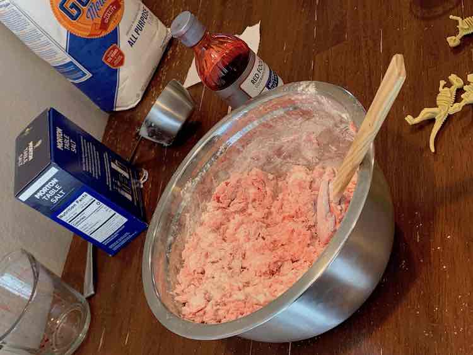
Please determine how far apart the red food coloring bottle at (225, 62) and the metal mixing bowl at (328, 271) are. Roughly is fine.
29 centimetres

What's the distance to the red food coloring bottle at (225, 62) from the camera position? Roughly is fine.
76 centimetres

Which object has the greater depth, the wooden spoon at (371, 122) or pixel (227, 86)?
pixel (227, 86)

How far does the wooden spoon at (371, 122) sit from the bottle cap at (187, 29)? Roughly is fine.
25 centimetres

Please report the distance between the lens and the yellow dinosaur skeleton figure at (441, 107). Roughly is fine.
67 centimetres

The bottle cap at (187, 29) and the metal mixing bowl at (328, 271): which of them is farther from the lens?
the bottle cap

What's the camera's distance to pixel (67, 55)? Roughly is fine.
87 centimetres

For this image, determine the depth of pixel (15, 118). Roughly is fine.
89 centimetres

